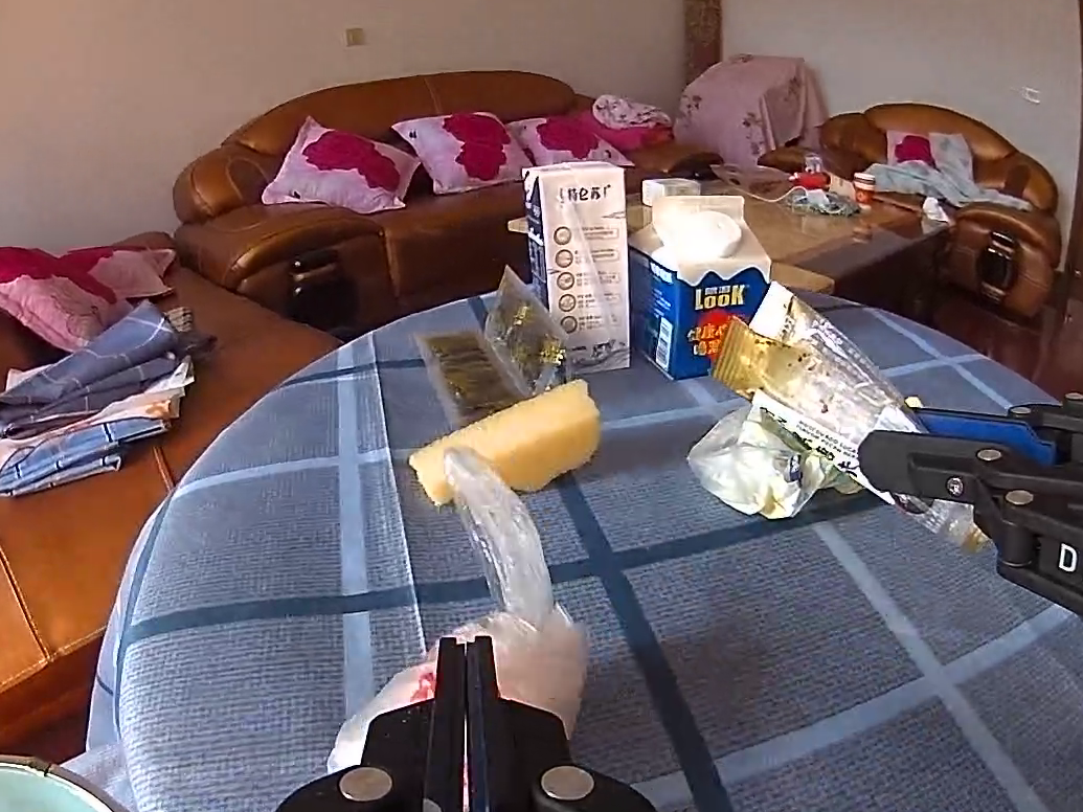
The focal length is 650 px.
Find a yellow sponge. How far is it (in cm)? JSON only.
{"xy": [544, 436], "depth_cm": 28.5}
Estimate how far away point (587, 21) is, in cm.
280.2
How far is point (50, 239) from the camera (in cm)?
192.5
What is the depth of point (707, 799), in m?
0.168
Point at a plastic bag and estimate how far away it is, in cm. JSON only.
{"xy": [539, 639], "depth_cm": 17.2}
